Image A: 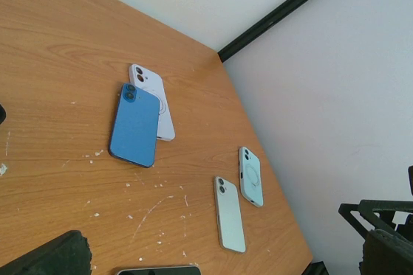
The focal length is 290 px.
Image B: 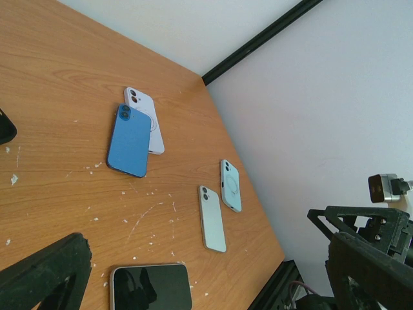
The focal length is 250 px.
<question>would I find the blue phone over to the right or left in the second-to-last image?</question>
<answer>Left</answer>
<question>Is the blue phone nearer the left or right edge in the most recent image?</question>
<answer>Left</answer>
